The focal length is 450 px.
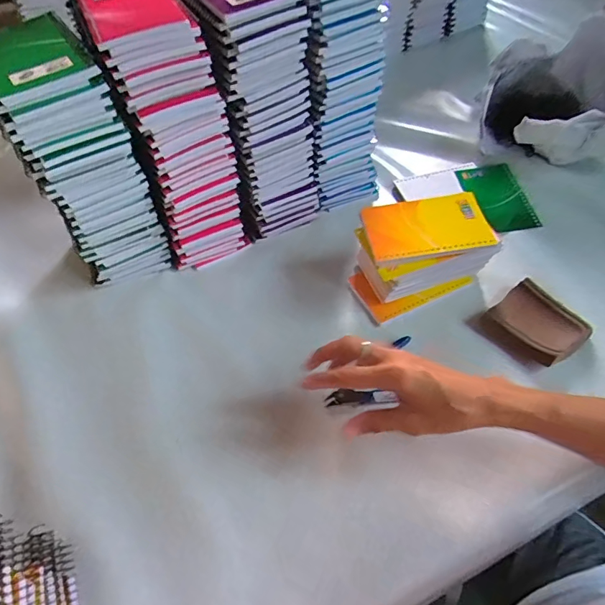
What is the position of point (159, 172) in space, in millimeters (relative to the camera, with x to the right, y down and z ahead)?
(-152, -137, 473)

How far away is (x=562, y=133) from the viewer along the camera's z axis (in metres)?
0.61

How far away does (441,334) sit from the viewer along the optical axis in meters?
0.51

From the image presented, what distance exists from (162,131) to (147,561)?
39.7 cm

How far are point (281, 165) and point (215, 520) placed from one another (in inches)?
15.65

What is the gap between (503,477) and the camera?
1.348 ft

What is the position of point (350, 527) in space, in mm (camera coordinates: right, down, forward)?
(42, 198, 393)

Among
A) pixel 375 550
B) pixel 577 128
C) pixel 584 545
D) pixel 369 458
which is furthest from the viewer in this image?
pixel 577 128

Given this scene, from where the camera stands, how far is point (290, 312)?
0.54 metres

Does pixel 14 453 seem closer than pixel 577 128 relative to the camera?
Yes

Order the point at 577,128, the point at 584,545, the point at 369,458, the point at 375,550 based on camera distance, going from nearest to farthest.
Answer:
the point at 375,550
the point at 369,458
the point at 584,545
the point at 577,128

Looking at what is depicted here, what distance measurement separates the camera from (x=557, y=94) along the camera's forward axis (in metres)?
0.72

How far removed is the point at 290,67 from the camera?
18.59 inches

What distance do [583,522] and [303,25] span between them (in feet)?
2.04

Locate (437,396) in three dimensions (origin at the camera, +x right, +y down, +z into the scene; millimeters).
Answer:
(106, 74, 352)

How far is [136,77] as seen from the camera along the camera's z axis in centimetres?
40.4

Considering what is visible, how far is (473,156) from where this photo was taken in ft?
2.28

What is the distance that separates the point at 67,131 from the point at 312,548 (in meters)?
0.42

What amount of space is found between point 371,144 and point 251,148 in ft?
0.61

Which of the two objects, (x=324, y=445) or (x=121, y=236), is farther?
(x=121, y=236)

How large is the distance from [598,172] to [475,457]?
0.49 metres

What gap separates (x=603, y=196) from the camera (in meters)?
0.64
